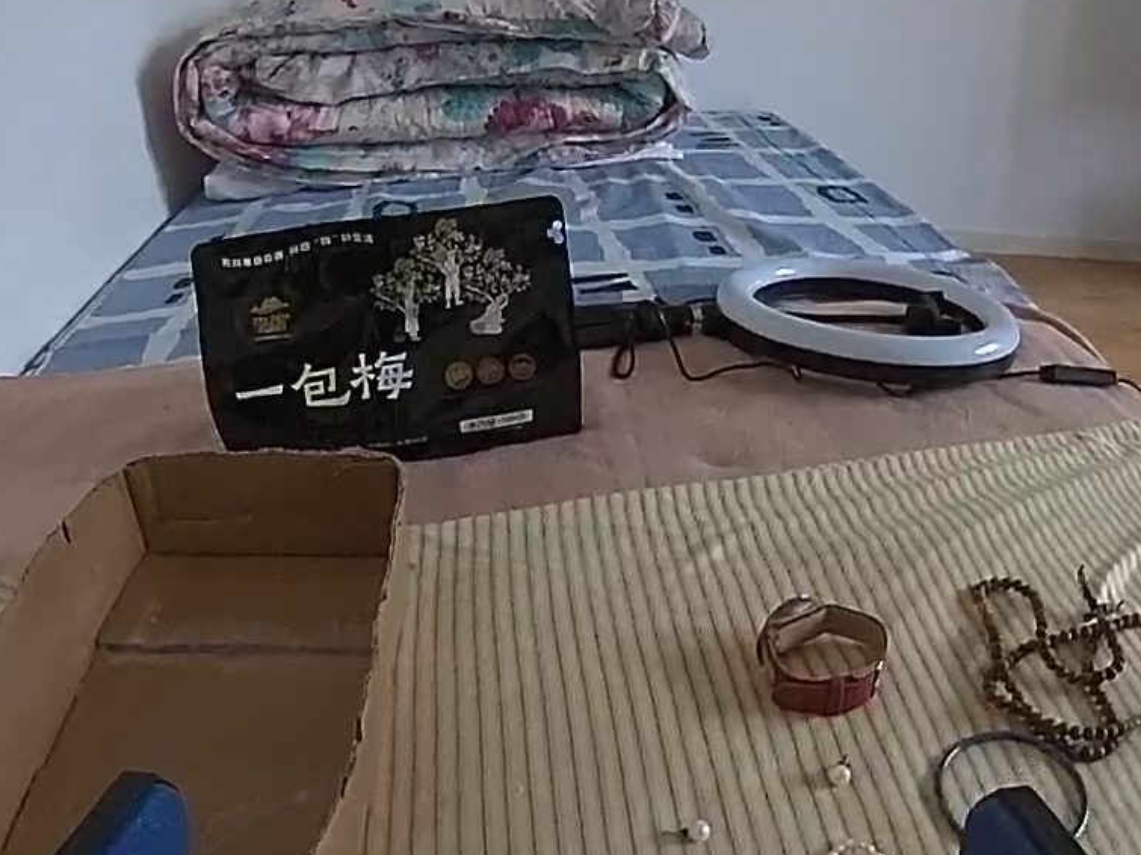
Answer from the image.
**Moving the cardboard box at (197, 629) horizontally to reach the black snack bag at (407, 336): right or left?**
right

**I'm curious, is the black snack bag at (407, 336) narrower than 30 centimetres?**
yes

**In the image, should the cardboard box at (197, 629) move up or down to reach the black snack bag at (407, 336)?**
up

